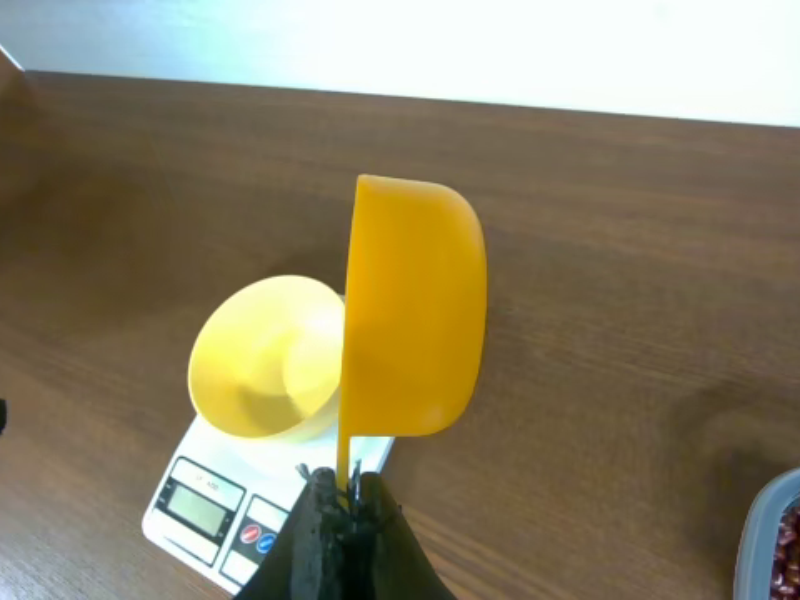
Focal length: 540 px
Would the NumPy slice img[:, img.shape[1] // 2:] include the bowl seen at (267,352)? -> no
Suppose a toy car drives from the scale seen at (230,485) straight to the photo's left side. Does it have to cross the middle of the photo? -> no
